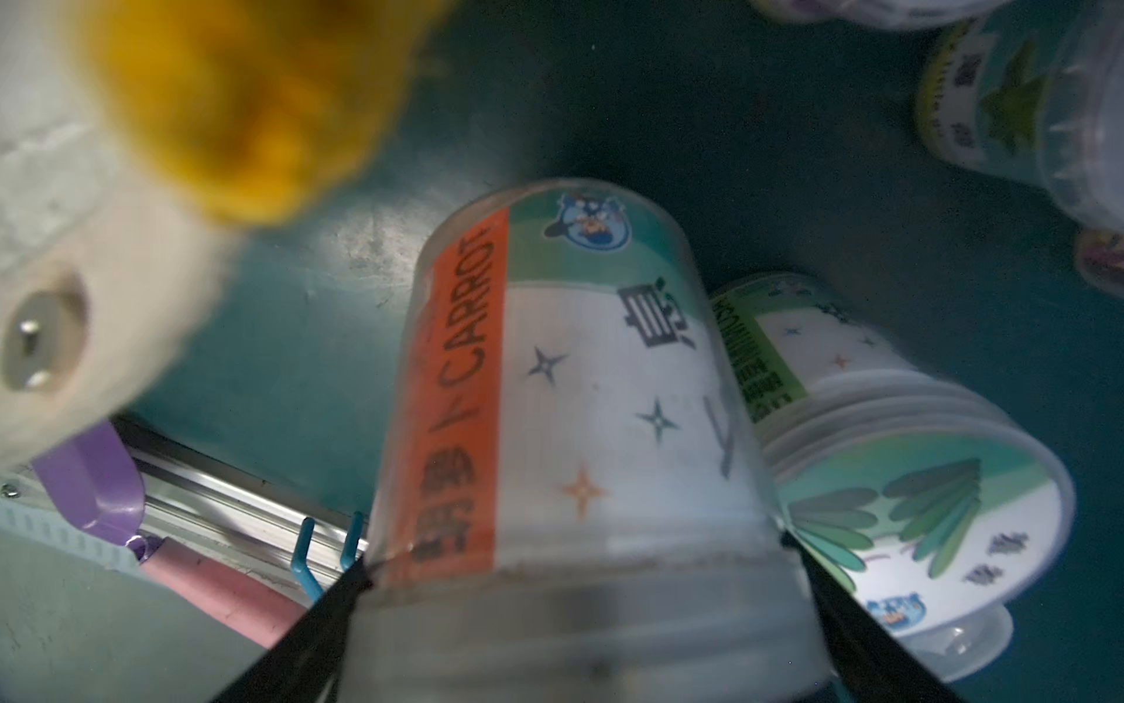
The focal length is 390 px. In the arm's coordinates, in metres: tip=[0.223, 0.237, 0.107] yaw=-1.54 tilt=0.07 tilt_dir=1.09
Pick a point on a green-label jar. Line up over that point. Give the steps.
Green-label jar: pixel (900, 487)
Where the gripper would land: (584, 362)
Gap right in the image: about 0.075 m
Gap up in the image: about 0.018 m (measured in the arm's xy plane; from this camera angle, the point appears below the landing spot)
Image right, in the arm's axes = (cos(yaw), sin(yaw)) = (cos(-1.54), sin(-1.54)) = (0.031, -1.000)
Image up, in the arm's axes = (-sin(yaw), cos(yaw)) = (1.000, 0.031)
Move = gap right * image right + gap up * image up = 0.075 * (0.031, -1.000) + 0.018 * (1.000, 0.031) = (0.020, -0.074) m
New position = tip + move = (0.223, 0.237) + (0.020, -0.074) = (0.243, 0.163) m
Length of the move = sqrt(0.020^2 + (-0.074)^2) = 0.077 m
Lined up before moving (within 0.02 m)? 0.077 >= 0.02, so no
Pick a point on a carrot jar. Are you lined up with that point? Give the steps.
Carrot jar: pixel (547, 395)
Where the gripper would land: (584, 362)
Gap right in the image: about -0.006 m
Gap up in the image: about 0.050 m (measured in the arm's xy plane; from this camera angle, the point appears below the landing spot)
Image right, in the arm's axes = (cos(yaw), sin(yaw)) = (cos(-1.54), sin(-1.54)) = (0.031, -1.000)
Image up, in the arm's axes = (-sin(yaw), cos(yaw)) = (1.000, 0.031)
Move = gap right * image right + gap up * image up = -0.006 * (0.031, -1.000) + 0.050 * (1.000, 0.031) = (0.050, 0.008) m
New position = tip + move = (0.223, 0.237) + (0.050, 0.008) = (0.273, 0.245) m
Length of the move = sqrt(0.050^2 + 0.008^2) = 0.051 m
Lined up (within 0.02 m)? 0.051 >= 0.02, so no
